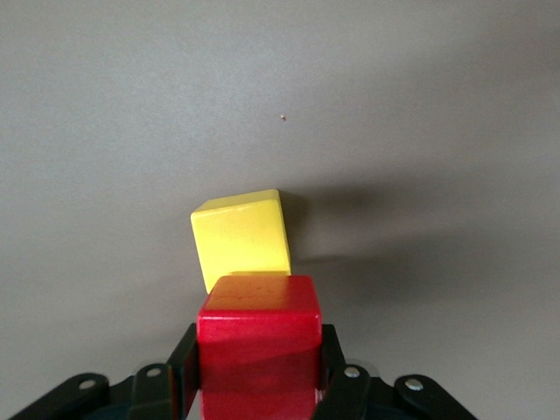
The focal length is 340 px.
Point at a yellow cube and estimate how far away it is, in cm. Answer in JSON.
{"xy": [242, 239], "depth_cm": 18.6}
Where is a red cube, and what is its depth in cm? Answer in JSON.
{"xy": [259, 341], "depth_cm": 13.6}
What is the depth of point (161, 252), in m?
0.238
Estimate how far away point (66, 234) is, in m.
0.234
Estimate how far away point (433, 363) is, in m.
0.261
